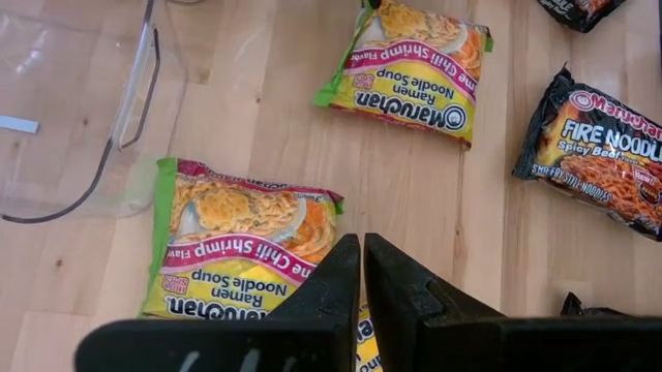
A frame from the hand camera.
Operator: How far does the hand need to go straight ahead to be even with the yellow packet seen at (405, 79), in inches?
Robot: 7.5 in
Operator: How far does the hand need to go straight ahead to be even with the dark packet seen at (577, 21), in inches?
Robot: 10.7 in
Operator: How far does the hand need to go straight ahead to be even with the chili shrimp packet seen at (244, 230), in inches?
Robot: 4.6 in
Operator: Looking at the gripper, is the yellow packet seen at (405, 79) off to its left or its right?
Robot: right
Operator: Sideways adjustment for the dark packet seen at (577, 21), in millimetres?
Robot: right 231 mm
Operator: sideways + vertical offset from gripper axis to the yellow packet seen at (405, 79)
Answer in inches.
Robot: right 1.9 in and up 1.8 in
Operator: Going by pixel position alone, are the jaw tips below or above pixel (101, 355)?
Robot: above
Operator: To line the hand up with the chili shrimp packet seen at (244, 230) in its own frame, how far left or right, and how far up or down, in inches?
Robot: left 2.9 in and down 2.1 in
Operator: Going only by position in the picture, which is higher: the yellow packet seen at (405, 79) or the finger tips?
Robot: the yellow packet seen at (405, 79)
